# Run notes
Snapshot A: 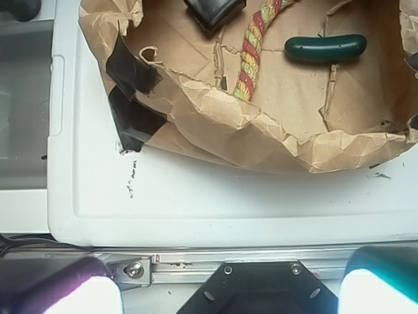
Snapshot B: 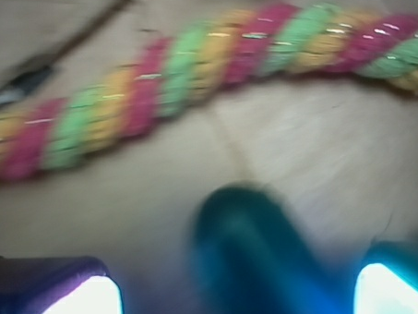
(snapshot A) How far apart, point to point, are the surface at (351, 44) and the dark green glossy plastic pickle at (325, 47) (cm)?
2.4 centimetres
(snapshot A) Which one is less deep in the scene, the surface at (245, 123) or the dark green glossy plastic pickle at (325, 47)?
the surface at (245, 123)
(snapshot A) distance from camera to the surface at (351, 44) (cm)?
27.5 centimetres
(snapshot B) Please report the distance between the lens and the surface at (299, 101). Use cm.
8.0 centimetres
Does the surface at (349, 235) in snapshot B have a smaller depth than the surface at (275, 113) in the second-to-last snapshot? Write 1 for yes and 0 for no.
1
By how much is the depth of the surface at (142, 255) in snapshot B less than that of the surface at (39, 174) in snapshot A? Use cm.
22.8 centimetres
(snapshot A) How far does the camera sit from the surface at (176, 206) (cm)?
29.2 centimetres
